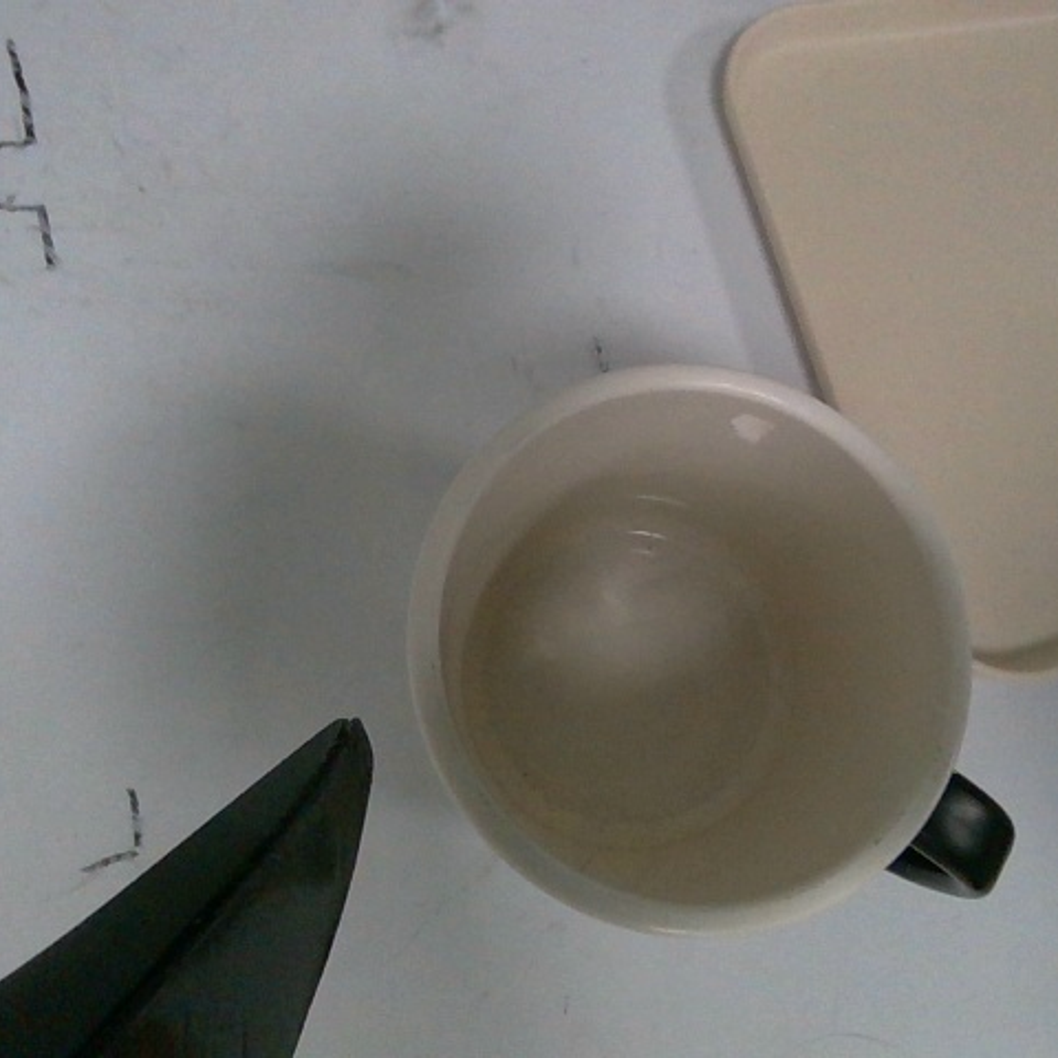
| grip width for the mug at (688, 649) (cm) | 9.4 |
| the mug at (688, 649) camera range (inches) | 9.0 |
